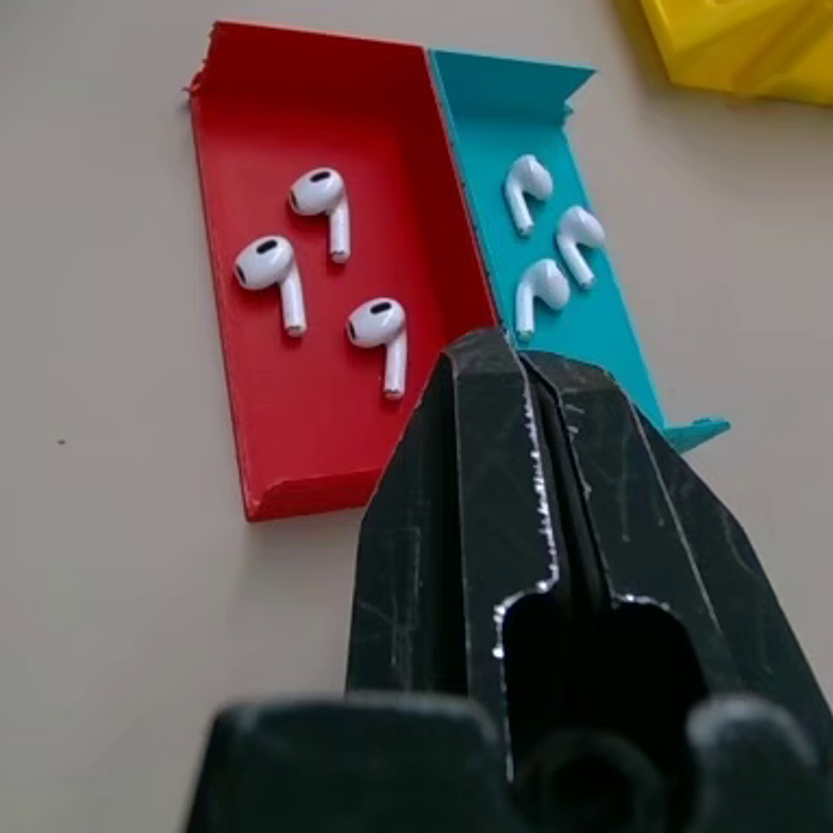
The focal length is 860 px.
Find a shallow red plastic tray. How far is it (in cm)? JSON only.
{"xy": [283, 101], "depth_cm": 29.3}
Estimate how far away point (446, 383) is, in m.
0.078
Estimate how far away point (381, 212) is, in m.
0.291
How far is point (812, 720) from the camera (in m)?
0.057
